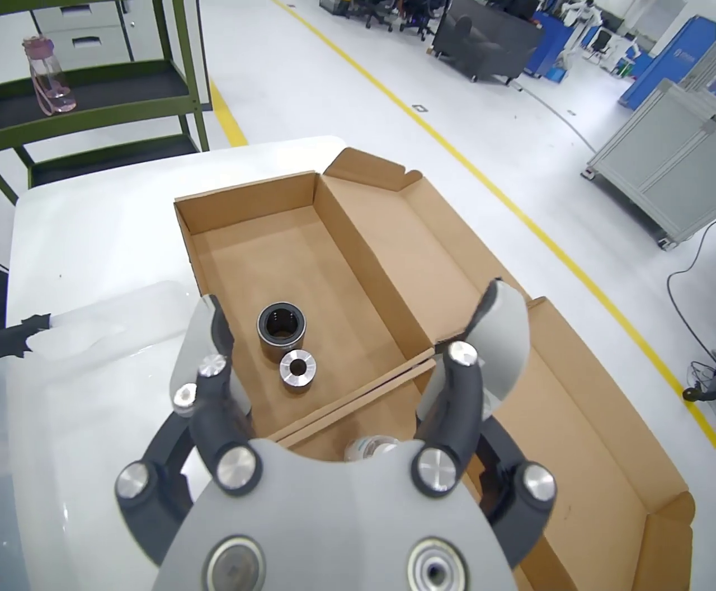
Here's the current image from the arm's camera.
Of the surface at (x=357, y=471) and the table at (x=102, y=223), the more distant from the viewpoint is the table at (x=102, y=223).
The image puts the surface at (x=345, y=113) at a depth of 1.780 meters.
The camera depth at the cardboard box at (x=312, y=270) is 0.399 meters.
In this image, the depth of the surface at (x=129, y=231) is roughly 0.385 meters.
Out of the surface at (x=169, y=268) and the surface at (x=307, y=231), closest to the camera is the surface at (x=169, y=268).
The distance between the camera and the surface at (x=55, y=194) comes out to 0.392 meters.
